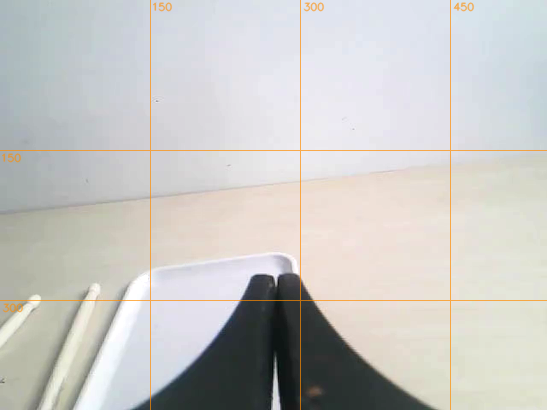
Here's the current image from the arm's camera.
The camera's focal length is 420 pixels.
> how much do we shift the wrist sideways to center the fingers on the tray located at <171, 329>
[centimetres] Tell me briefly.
Looks like 10 centimeters to the left.
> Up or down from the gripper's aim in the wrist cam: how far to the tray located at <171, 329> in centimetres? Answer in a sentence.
The tray located at <171, 329> is 20 centimeters down.
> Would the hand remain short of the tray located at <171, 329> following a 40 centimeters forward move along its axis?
No.
